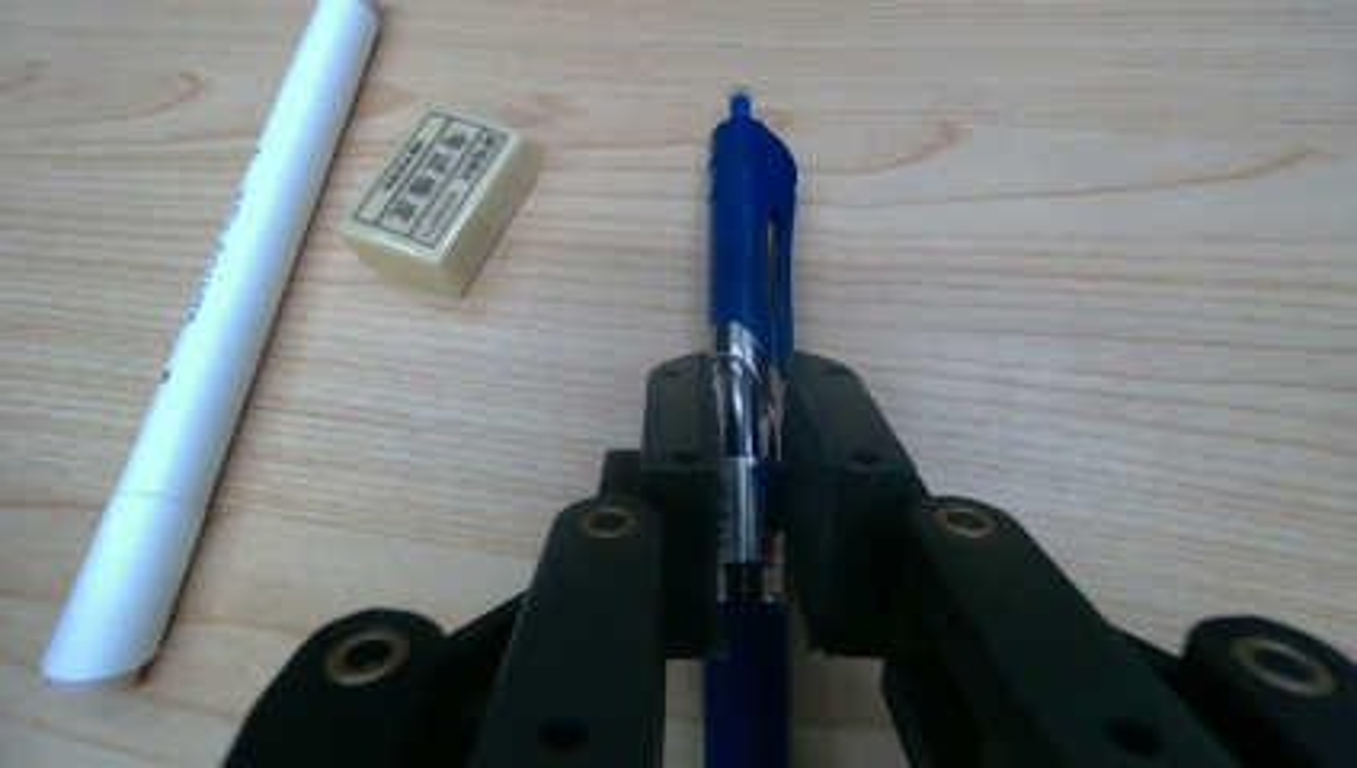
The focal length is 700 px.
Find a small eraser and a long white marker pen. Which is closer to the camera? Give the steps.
Small eraser: at (420, 228), depth: about 12.2 cm
Long white marker pen: at (110, 632), depth: about 9.9 cm
Depths: 9.9 < 12.2
Closer: long white marker pen
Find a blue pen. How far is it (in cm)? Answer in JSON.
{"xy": [750, 200], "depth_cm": 10.9}
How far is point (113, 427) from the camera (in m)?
0.12
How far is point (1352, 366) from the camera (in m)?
0.11
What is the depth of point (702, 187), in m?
0.14
